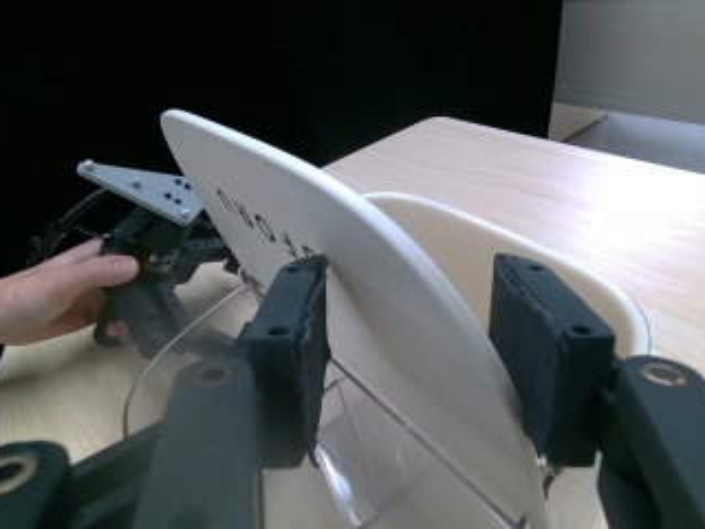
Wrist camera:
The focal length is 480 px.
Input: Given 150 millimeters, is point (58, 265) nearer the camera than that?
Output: no
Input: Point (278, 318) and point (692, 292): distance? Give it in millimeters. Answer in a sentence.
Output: A straight line from point (278, 318) to point (692, 292) would be 353 millimeters long.
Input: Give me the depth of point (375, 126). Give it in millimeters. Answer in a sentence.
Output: Along the camera's viewing axis, point (375, 126) is 1156 millimeters out.
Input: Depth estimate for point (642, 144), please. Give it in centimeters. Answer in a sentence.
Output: In camera coordinates, point (642, 144) has a depth of 150.1 centimeters.
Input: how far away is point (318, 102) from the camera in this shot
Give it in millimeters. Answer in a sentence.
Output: From where the picture was taken, point (318, 102) is about 1061 millimeters away.
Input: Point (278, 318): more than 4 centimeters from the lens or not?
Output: yes
